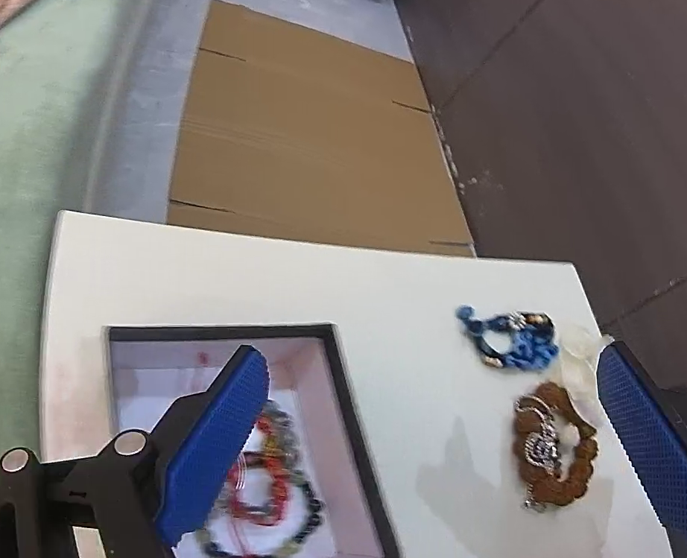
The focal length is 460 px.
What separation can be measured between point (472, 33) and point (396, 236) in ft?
2.127

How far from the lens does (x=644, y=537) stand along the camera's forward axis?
293mm

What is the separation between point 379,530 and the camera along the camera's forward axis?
0.183 metres

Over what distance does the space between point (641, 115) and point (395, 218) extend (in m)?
0.560

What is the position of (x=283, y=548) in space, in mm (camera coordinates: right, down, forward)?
(-36, 136, 202)

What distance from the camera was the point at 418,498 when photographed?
24.9 cm

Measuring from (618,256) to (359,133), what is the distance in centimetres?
66.2

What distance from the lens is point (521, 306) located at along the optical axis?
14.29 inches

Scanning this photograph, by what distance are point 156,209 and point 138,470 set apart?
0.752 meters

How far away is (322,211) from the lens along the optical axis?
0.914 metres

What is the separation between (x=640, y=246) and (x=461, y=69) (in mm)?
737

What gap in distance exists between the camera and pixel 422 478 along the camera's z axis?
0.257 meters

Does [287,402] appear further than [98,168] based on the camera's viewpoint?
No

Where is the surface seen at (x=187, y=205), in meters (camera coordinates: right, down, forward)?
(-0.283, -0.122, 0.783)

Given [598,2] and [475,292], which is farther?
[598,2]

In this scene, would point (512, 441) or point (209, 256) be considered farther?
point (512, 441)

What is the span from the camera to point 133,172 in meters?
0.756

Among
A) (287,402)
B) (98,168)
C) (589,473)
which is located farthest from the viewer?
(98,168)

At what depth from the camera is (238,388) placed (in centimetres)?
10.1

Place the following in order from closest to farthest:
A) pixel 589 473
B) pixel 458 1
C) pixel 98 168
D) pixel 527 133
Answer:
pixel 589 473 < pixel 98 168 < pixel 527 133 < pixel 458 1

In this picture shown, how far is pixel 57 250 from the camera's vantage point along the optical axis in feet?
0.715

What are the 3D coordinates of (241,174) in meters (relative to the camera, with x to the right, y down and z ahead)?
(-0.204, -0.196, 0.863)

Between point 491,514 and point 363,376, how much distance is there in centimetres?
12.6
